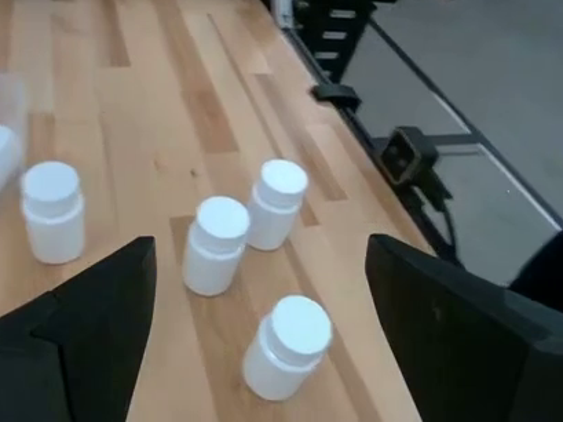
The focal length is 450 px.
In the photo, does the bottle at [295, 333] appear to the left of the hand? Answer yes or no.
No
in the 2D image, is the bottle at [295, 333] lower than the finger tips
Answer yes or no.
Yes
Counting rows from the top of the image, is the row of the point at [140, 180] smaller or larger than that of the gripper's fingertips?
Smaller
